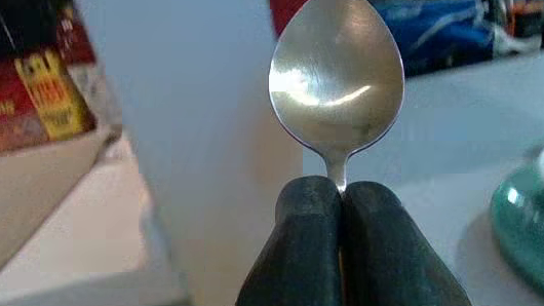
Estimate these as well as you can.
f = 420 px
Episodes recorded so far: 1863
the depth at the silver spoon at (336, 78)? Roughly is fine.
13cm.
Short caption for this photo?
Gripper holding a metal spoon
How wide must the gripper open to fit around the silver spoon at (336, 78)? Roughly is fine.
Around 5cm across.
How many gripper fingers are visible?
Two gripper fingers are visible.
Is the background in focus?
No, the background is blurry.
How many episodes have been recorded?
So far, 1863 episodes have been recorded.
